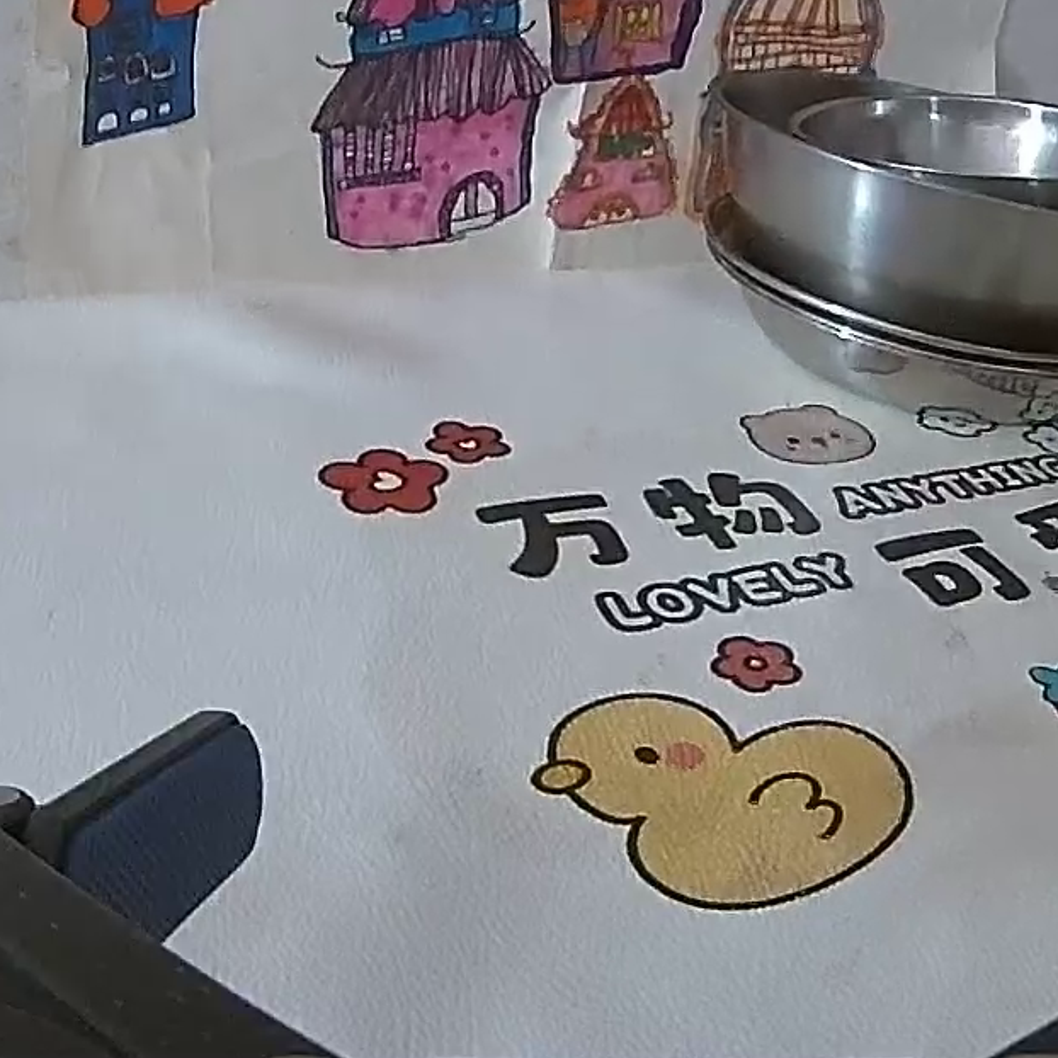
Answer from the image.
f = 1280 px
In the frame, the large bowl at (897, 247) relative to the yellow duck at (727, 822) is on the right.
Measured along the camera's axes, the move that sends the yellow duck at (727, 822) to where the white cloth at (75, 531) is comes to 15.2 cm left, 4.9 cm up and 4.9 cm forward.
In this shot, the vertical image direction of the white cloth at (75, 531) with respect to the large bowl at (897, 247) is down.
From the camera's view, relative to the white cloth at (75, 531), the small bowl at (963, 131) is on the right.
toward the white cloth at (75, 531), the camera-relative depth direction for the small bowl at (963, 131): closer
